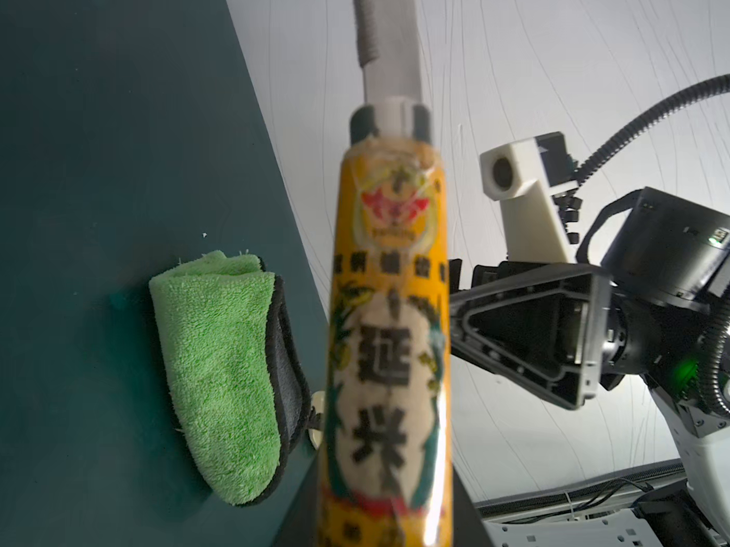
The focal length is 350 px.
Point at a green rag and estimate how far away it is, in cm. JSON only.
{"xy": [238, 388], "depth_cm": 22.9}
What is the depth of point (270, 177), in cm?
51.8
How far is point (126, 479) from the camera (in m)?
0.184
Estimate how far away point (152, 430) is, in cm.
20.8
